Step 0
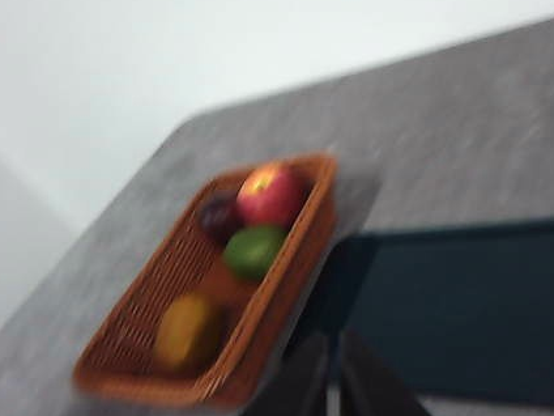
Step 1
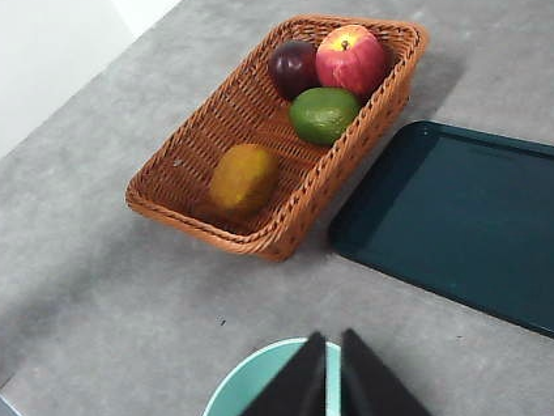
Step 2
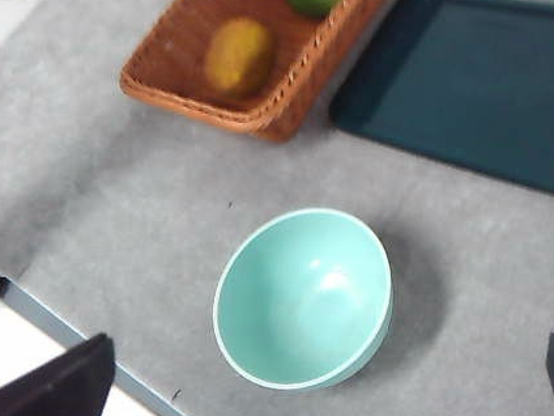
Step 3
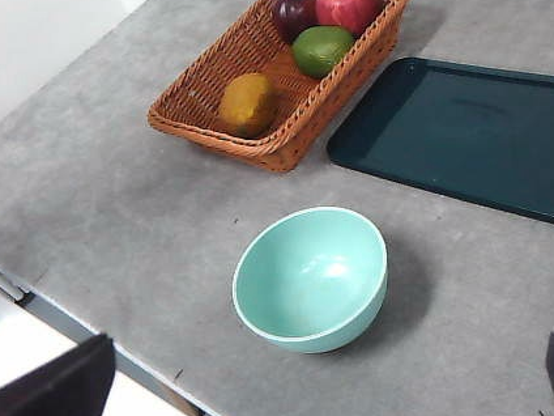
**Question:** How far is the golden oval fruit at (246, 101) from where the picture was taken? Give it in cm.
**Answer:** 60.9 cm

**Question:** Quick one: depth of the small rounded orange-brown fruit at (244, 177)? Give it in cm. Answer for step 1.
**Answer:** 53.1 cm

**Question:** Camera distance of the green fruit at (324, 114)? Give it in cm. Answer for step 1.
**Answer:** 53.8 cm

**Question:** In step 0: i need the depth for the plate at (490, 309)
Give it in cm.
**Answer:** 42.6 cm

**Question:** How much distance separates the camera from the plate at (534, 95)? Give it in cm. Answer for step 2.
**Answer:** 42.8 cm

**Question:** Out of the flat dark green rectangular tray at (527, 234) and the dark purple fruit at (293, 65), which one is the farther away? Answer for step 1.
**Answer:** The dark purple fruit

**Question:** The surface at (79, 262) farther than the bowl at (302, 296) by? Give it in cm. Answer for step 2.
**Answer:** 12.1 cm

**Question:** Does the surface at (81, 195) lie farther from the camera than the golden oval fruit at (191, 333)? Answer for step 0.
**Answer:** Yes

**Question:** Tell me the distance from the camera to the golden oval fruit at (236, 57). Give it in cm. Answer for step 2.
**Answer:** 51.6 cm

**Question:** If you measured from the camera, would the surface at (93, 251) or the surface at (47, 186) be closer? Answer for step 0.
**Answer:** The surface at (93, 251)

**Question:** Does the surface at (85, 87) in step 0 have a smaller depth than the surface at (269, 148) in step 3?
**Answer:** No

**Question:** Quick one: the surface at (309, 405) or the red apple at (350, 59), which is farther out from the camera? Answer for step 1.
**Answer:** The red apple at (350, 59)

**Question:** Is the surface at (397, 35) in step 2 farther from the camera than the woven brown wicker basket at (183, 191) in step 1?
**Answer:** No

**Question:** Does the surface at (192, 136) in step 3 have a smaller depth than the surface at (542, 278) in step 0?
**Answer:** No

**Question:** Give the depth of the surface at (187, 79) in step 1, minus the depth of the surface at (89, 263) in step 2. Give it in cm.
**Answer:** 24.8 cm

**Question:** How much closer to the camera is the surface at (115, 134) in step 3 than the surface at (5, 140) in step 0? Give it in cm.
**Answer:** 70.3 cm

